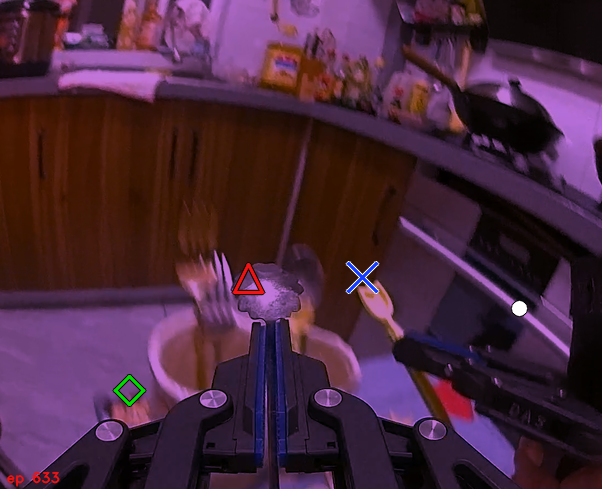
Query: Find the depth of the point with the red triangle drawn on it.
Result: ~5.6 inches
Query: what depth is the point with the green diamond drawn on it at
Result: ~31.5 inches
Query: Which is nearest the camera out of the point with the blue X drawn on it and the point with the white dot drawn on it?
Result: the point with the white dot drawn on it
